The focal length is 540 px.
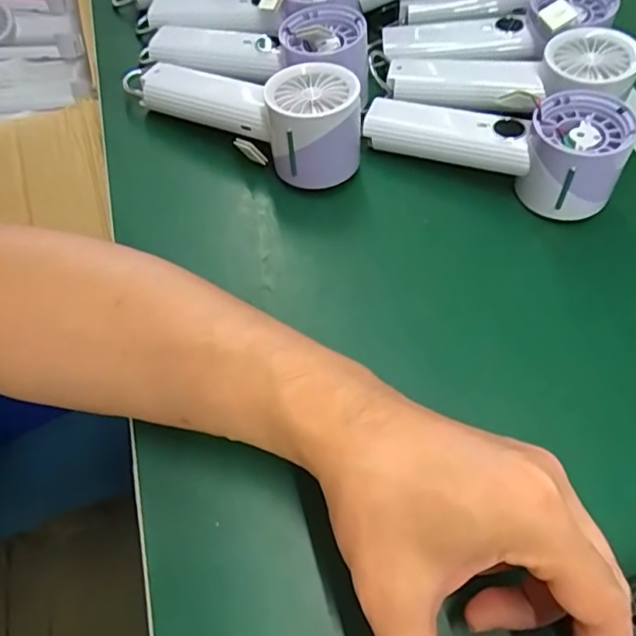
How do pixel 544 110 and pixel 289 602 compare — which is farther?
pixel 544 110

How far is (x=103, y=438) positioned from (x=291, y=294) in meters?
0.827

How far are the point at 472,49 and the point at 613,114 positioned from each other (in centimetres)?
12.8

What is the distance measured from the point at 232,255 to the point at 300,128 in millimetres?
95

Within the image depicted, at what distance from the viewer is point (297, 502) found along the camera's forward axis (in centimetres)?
28.1

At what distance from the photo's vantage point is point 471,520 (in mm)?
189

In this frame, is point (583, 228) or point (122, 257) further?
point (583, 228)

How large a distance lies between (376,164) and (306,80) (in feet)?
0.268

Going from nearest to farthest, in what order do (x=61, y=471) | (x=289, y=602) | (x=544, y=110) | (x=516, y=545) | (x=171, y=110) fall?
(x=516, y=545), (x=289, y=602), (x=544, y=110), (x=171, y=110), (x=61, y=471)

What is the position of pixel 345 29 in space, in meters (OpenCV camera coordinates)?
(0.020, -0.212, 0.386)

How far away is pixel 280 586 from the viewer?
0.876 ft

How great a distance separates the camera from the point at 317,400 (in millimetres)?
227

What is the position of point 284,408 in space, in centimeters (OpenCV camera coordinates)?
(-1.4, 3.8, 22.9)

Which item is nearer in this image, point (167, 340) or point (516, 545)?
point (516, 545)

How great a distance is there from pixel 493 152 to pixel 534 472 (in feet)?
0.802

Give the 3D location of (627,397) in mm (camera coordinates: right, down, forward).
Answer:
(185, 47, 326)

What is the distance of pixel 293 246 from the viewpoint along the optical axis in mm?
364

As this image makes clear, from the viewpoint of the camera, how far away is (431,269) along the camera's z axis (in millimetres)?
348

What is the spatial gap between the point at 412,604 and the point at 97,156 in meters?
0.382

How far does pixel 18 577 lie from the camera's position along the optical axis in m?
0.434

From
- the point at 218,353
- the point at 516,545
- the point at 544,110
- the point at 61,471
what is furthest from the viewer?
the point at 61,471

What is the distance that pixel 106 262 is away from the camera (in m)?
0.275

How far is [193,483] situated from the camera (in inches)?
10.96
